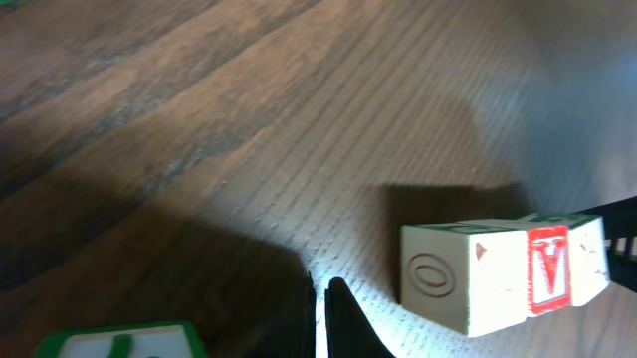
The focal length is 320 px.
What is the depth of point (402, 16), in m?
0.124
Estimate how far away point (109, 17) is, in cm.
7.7
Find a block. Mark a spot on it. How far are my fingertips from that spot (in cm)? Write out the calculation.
Where the fingertips would meet: at (318, 294), depth ≈ 9.5 cm
Block: at (463, 259), depth ≈ 9.5 cm
Forward = object depth - fingertip depth = 9.5 - 9.5 = 0.0 cm
Right of the fingertips ≈ 4.3 cm
Down from the fingertips ≈ -1.0 cm
Straight-line distance = √(forward² + right² + down²) = √(0.0² + 4.3² + (-1.0)²) = 4.4 cm
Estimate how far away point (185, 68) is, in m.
0.085
